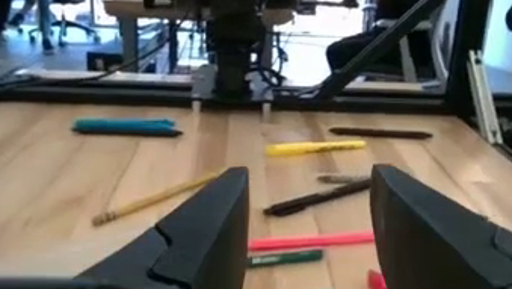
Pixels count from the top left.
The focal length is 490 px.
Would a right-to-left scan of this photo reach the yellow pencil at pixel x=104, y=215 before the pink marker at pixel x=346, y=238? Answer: No
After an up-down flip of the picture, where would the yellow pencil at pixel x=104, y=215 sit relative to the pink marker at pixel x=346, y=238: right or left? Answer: Left
